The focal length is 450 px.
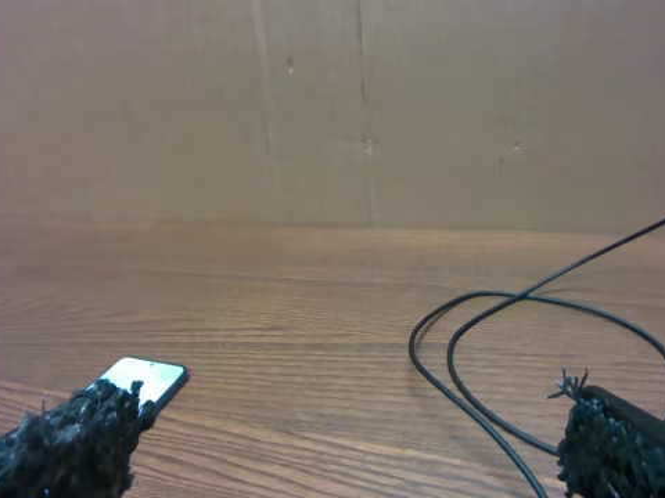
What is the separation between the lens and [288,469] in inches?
11.75

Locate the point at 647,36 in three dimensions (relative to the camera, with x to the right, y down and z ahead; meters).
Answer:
(0.339, -0.229, 0.460)

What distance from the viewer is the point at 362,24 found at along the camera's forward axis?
545mm

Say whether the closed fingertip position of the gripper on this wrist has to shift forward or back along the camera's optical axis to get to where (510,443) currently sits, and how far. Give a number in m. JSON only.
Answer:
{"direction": "forward", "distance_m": 0.201}

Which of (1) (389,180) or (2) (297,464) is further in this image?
(1) (389,180)

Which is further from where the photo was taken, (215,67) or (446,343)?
(215,67)

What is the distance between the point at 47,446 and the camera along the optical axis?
0.232 feet

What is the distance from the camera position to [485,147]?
55.8cm

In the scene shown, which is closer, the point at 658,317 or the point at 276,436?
the point at 276,436

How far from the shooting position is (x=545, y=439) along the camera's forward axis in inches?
11.57

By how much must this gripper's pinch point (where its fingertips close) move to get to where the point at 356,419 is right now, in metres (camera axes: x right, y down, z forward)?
(0.013, 0.091, 0.235)

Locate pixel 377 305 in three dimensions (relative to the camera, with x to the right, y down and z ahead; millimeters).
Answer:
(48, 58, 465)

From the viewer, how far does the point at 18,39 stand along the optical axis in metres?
0.706

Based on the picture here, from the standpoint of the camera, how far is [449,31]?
518mm

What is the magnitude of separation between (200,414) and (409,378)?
16.7cm

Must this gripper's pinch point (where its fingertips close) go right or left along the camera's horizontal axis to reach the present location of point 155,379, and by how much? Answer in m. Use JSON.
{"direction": "left", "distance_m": 0.152}

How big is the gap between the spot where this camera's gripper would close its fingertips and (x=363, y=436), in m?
0.242

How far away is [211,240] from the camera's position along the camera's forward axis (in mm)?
667

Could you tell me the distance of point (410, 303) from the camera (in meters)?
0.458

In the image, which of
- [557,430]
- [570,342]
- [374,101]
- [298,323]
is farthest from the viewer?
[374,101]

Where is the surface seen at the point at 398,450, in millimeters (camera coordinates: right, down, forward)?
(45, 136, 302)

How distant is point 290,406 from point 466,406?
13.3 centimetres

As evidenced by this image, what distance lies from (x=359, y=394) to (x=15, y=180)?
79.4 cm

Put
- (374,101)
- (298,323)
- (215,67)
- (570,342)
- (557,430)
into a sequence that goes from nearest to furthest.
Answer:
(557,430)
(570,342)
(298,323)
(374,101)
(215,67)

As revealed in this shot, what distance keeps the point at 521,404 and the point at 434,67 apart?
40.1 cm

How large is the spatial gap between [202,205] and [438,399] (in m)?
0.515

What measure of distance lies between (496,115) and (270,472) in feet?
1.516
